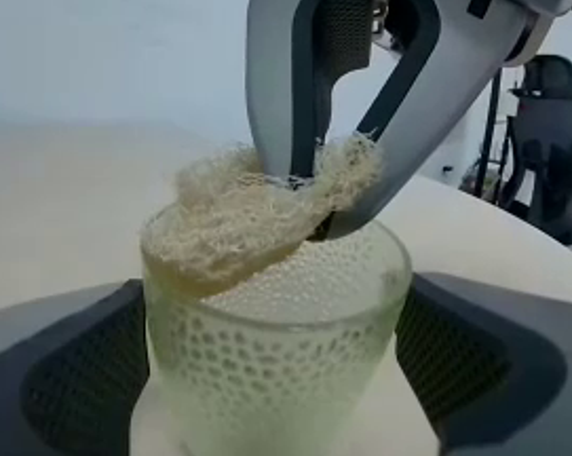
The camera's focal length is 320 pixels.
distance the point at (378, 153) and the point at (13, 195)
(in inches) Digits only. 14.2
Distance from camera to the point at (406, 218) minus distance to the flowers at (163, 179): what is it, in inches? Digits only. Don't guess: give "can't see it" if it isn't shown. can't see it
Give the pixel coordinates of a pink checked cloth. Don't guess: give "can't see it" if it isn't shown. can't see it
The point at (452, 110) is how far from the point at (104, 117), in inches? Digits only. 29.1
